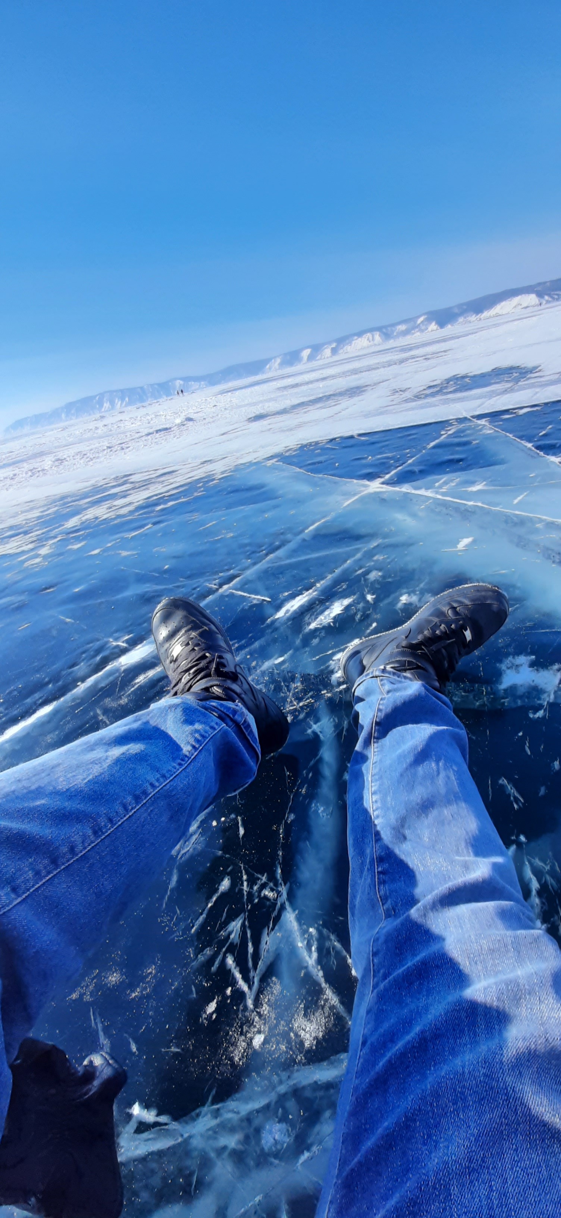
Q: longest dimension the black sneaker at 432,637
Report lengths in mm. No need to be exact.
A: 269 mm
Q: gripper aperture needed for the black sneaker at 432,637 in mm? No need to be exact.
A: 110 mm
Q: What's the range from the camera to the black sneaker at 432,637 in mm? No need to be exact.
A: 843 mm
